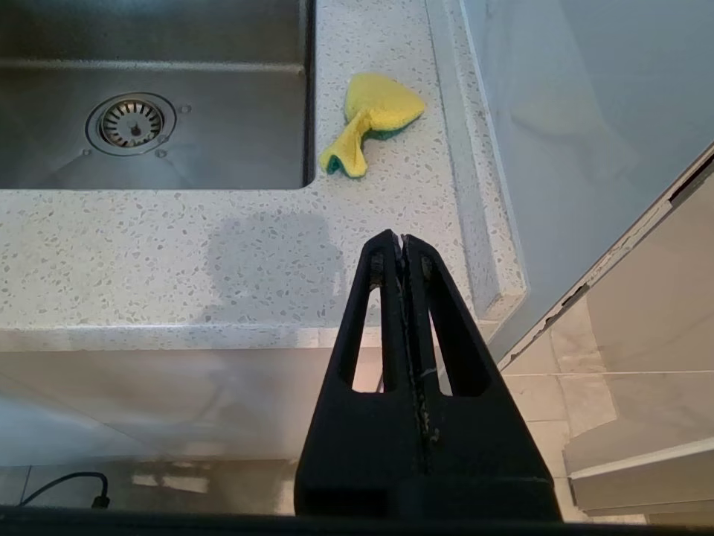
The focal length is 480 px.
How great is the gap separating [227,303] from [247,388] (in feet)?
0.365

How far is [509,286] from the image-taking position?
27.1 centimetres

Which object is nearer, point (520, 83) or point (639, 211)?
point (639, 211)

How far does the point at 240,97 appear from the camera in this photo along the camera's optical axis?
68.5 cm

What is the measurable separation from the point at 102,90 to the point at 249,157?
24.8 centimetres

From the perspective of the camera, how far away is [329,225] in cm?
32.2

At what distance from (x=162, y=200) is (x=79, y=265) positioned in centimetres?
6.6

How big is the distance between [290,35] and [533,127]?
524 mm

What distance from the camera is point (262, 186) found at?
608mm

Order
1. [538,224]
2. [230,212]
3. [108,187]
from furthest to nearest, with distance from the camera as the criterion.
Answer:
[108,187]
[230,212]
[538,224]

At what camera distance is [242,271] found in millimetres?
302

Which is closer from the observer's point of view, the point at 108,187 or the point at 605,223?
the point at 605,223

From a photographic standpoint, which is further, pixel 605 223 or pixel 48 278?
pixel 48 278

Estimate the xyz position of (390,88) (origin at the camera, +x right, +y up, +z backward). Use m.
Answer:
(0.025, 0.136, -0.364)

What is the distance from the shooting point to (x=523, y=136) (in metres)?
0.272

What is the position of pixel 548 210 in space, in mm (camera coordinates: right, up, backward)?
(99, 30, -248)

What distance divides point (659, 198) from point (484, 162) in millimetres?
143

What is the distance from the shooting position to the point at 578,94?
21.7cm

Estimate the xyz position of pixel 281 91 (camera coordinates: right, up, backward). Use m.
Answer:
(-0.110, 0.256, -0.695)

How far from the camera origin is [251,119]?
66.6 cm

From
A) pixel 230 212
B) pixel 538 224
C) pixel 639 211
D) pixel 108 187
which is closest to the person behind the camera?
pixel 639 211

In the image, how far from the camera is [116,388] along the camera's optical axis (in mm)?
365

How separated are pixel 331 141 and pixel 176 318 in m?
0.169
